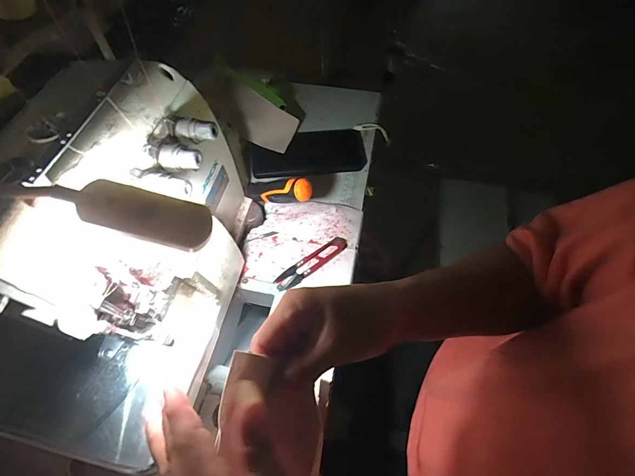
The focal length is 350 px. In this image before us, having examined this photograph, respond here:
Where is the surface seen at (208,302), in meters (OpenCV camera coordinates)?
(-0.114, 0.067, 0.370)

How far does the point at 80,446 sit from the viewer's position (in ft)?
0.858

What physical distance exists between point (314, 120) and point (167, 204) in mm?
421

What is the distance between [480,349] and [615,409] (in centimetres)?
13.6

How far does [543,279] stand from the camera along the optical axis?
0.964ft

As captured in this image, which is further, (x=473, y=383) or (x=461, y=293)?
(x=473, y=383)

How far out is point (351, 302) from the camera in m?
0.235

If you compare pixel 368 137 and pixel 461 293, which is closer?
pixel 461 293

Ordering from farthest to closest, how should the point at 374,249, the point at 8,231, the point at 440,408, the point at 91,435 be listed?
the point at 374,249 → the point at 440,408 → the point at 91,435 → the point at 8,231

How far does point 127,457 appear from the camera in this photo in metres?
0.256

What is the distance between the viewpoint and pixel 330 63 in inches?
23.84

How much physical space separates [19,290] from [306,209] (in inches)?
12.97

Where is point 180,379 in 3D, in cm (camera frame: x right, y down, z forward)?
(-12.1, 12.5, 31.2)

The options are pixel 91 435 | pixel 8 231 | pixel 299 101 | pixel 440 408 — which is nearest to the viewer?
pixel 8 231

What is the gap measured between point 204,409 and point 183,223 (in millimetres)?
240

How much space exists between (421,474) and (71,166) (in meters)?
0.450

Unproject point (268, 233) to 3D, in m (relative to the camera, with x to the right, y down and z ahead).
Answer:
(-0.066, -0.005, 0.475)

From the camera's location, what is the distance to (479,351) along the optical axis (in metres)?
0.346

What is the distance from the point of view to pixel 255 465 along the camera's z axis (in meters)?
0.178

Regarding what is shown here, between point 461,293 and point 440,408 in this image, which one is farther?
point 440,408

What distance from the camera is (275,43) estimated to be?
0.635 meters

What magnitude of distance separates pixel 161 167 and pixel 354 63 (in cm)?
42.4

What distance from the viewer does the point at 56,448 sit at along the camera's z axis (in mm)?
263
